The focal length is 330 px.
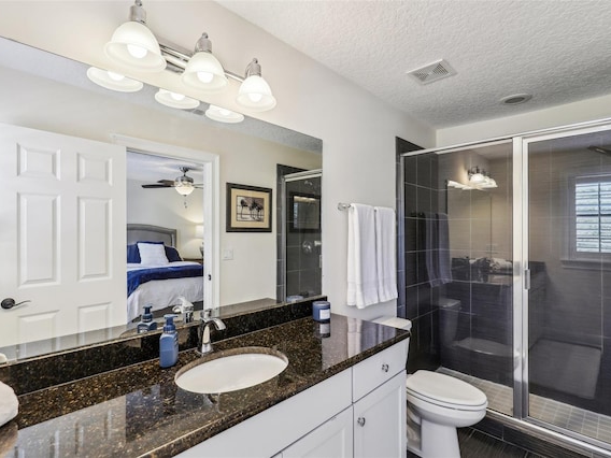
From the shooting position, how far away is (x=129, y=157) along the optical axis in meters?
1.18

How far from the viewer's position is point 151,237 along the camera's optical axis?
1221mm

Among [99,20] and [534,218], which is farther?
[534,218]

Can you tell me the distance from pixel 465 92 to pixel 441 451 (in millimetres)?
2292

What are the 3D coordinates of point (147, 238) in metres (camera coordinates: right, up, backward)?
(-0.59, -0.03, -1.21)

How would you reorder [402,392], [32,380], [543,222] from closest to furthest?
1. [32,380]
2. [402,392]
3. [543,222]

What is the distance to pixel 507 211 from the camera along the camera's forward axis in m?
2.38

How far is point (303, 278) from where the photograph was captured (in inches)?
73.1

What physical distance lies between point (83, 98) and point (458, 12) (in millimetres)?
1606

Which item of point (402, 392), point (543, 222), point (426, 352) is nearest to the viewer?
point (402, 392)

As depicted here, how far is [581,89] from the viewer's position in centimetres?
233

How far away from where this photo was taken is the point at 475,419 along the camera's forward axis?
1769 millimetres

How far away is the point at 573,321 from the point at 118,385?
2.64 metres

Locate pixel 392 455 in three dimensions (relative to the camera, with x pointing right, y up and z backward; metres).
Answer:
(0.39, -1.02, -1.48)

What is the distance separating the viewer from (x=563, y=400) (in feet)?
7.33

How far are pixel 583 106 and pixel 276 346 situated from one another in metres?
2.88

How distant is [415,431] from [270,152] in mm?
1860

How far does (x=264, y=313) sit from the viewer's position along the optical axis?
1581mm

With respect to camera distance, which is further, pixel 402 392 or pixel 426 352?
pixel 426 352

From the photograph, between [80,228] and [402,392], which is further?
[402,392]

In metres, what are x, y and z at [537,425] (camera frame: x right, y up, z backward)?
(1.47, -1.24, -2.12)

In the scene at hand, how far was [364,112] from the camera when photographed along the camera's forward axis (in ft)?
7.51

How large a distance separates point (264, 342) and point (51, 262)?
815 millimetres
